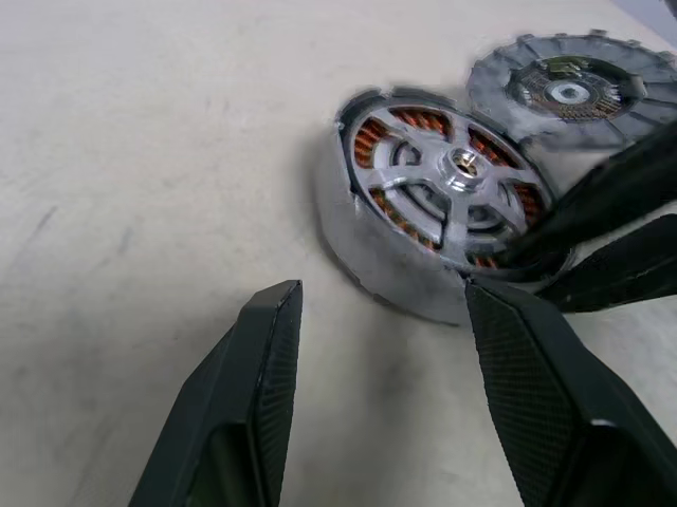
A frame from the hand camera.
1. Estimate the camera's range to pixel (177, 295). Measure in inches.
4.4 inches
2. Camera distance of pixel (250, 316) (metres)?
0.077 metres
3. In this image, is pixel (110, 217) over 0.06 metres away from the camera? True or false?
True
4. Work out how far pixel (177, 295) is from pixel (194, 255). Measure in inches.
0.5 inches
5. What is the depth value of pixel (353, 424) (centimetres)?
10.3 centimetres
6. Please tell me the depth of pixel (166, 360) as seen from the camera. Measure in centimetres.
10.1 centimetres
